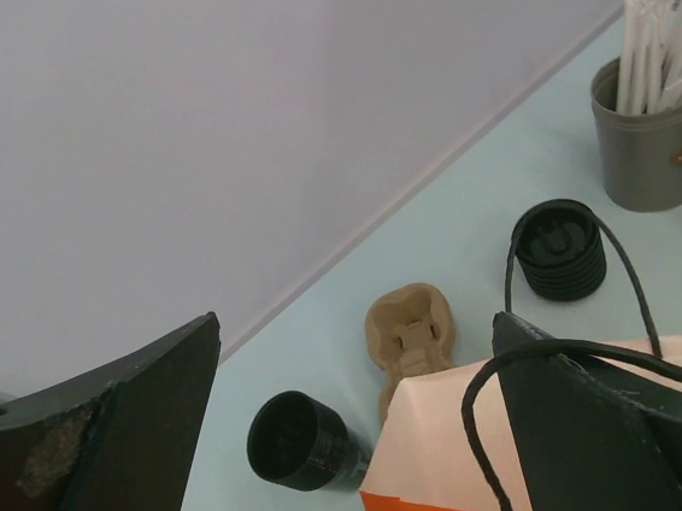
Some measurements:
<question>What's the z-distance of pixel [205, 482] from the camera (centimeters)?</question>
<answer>66.7 centimeters.</answer>
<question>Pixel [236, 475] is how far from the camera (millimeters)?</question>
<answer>646 millimeters.</answer>
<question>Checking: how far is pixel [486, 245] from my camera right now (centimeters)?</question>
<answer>64.0 centimeters.</answer>
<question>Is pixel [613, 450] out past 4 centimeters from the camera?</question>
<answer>Yes.</answer>
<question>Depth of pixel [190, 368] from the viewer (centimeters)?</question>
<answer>12.4 centimeters.</answer>
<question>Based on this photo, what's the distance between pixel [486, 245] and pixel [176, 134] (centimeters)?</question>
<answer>42.4 centimeters.</answer>
